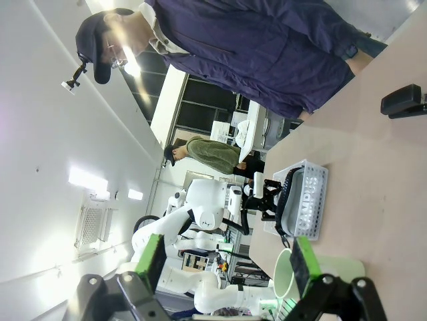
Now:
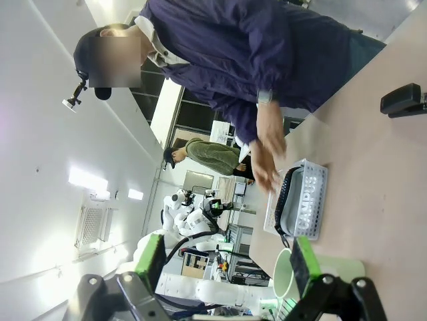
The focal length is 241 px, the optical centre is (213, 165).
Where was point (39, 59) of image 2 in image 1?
[40, 59]
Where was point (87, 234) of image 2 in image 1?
[88, 234]
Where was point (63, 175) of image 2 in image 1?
[63, 175]
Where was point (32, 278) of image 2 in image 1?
[31, 278]
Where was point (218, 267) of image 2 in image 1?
[218, 267]
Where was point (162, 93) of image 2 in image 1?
[162, 94]
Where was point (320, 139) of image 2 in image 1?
[320, 140]
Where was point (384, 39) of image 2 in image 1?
[385, 39]
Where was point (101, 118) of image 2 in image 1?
[101, 118]
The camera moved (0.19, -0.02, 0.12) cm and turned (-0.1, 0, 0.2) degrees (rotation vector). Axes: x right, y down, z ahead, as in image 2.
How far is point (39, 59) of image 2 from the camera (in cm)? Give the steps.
Match in image 1: (40, 59)
Lens distortion: too large to triangulate
Depth ≈ 144.1 cm
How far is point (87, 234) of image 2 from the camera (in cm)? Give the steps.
Match in image 1: (88, 234)
Lens distortion: too large to triangulate
Depth ≈ 281.5 cm
